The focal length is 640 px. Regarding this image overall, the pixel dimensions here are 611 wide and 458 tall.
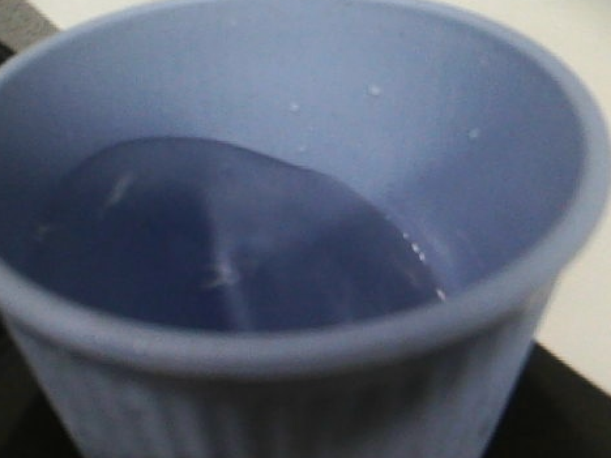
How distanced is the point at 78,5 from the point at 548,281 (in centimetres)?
47.9

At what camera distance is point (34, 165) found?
9.4cm

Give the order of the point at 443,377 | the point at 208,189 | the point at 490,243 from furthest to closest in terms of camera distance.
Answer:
1. the point at 208,189
2. the point at 490,243
3. the point at 443,377

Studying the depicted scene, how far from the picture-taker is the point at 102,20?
102mm

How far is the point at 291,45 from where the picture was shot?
0.11 m

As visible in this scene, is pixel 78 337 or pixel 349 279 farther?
pixel 349 279

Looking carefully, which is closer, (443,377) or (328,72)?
(443,377)

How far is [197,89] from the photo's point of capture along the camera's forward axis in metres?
0.11

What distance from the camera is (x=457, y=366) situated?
70 millimetres

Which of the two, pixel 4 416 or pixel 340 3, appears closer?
pixel 4 416

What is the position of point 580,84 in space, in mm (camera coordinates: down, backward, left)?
(-65, -290, -124)

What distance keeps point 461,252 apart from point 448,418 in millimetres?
44

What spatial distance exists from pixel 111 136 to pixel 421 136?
0.05m

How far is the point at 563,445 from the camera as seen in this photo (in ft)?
0.27

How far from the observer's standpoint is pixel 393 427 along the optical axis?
0.208 feet

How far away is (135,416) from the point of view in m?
0.06

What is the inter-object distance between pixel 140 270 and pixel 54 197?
2.5 cm

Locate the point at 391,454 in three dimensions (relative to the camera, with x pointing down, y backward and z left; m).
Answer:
(0.023, -0.067, -0.009)

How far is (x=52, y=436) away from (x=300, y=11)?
7.7cm

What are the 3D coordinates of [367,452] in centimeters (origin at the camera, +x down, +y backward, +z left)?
(2.2, -6.5, -0.6)

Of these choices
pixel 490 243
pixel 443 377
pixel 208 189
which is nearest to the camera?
pixel 443 377

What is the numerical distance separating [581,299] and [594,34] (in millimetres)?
142

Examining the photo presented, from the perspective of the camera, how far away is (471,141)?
0.332 ft
